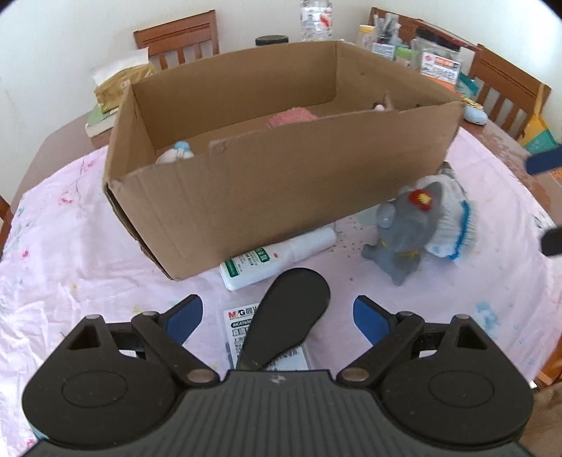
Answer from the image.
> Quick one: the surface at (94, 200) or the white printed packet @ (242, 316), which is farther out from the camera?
The surface at (94, 200).
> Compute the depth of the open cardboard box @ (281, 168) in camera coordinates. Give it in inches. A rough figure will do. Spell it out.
Six inches.
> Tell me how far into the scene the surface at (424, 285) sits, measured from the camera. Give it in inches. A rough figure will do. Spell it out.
Seven inches.
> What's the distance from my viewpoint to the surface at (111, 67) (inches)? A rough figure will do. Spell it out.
Fifteen inches.
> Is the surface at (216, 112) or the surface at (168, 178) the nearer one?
The surface at (168, 178).
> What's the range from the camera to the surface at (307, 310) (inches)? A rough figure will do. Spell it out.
Six inches.
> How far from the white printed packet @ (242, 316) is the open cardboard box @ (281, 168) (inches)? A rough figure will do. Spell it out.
Four inches.
